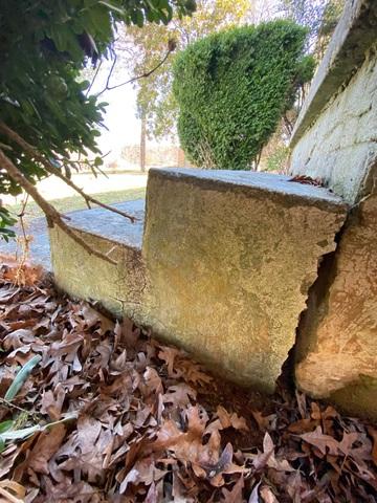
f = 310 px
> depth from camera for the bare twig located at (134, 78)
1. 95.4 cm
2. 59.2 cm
1
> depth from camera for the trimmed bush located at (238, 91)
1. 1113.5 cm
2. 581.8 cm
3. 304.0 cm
3
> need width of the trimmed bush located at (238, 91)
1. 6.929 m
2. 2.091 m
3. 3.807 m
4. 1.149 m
4
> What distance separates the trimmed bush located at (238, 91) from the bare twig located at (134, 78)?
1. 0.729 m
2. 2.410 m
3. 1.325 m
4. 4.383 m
2
